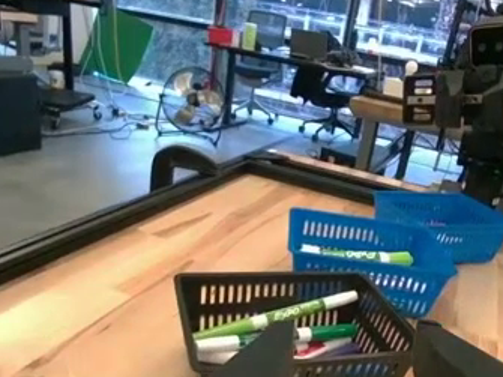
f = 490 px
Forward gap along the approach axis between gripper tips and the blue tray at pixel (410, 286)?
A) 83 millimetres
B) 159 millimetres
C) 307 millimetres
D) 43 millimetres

C) 307 millimetres

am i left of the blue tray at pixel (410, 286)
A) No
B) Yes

B) Yes

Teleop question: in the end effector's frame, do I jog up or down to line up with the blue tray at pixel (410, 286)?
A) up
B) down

B) down

